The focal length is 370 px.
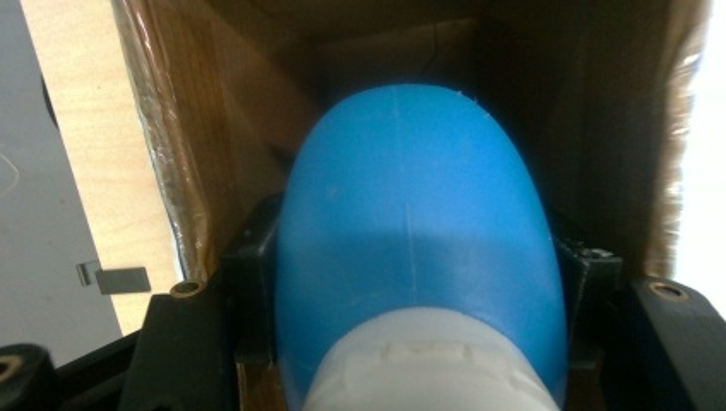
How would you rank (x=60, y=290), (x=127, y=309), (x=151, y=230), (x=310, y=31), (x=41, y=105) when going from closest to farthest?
(x=310, y=31), (x=151, y=230), (x=127, y=309), (x=41, y=105), (x=60, y=290)

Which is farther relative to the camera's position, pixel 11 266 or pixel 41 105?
pixel 11 266

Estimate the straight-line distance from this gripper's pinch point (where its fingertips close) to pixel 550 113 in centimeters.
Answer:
6.0

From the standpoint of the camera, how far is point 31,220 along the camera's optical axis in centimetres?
104.8

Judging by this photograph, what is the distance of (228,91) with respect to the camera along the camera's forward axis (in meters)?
0.10

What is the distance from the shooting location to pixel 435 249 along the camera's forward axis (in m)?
0.06

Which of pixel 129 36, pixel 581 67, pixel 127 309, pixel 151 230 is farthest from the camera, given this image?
pixel 127 309

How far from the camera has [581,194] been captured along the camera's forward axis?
8.2 cm

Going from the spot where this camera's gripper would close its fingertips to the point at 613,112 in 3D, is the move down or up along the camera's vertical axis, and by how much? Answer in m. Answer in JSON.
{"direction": "up", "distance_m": 0.027}

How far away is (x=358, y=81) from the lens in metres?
0.22

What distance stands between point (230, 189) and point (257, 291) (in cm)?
2.4

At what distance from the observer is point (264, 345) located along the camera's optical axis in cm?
7.5

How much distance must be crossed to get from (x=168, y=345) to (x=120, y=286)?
30.1 cm

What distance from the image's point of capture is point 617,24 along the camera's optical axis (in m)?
0.08

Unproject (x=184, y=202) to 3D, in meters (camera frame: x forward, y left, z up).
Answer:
(0.079, 0.038, 0.001)

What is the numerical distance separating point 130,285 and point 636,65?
13.68 inches

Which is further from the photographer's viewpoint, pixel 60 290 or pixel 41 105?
pixel 60 290

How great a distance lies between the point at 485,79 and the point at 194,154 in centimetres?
16.7

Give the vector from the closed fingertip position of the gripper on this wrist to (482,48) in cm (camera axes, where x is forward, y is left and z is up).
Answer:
(9.2, -5.6, 9.5)

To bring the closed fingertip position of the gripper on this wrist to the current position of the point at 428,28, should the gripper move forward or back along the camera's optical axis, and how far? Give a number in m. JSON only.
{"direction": "forward", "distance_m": 0.100}

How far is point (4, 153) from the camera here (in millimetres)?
1011

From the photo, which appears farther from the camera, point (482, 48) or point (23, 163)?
point (23, 163)

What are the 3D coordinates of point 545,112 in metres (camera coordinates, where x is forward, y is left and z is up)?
(0.116, -0.057, 0.029)

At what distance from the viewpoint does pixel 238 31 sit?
107 mm

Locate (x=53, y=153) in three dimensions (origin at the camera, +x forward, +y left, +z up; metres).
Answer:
(0.992, 0.833, 0.142)

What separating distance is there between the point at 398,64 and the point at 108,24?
0.659 ft
